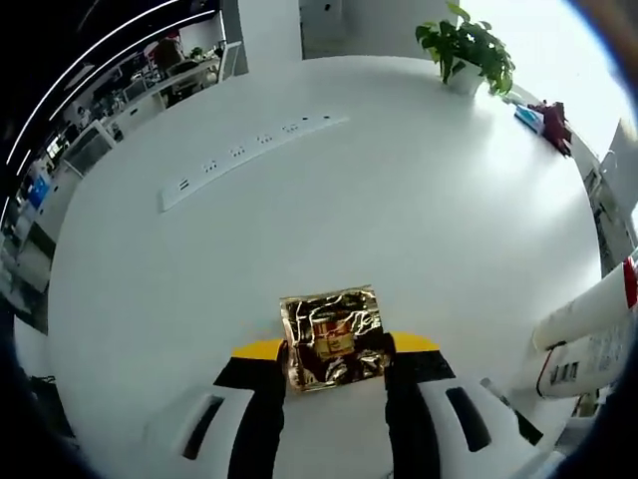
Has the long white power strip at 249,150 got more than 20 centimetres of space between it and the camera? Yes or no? Yes.
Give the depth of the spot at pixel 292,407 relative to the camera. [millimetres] The depth is 107 millimetres.
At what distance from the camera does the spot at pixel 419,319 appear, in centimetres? About 13.6 centimetres.
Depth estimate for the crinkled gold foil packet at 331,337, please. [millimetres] Somewhere near 107 millimetres.
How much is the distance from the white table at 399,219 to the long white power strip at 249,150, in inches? My estimate is 8.2 inches.
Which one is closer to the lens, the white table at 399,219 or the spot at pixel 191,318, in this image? Should be the spot at pixel 191,318.
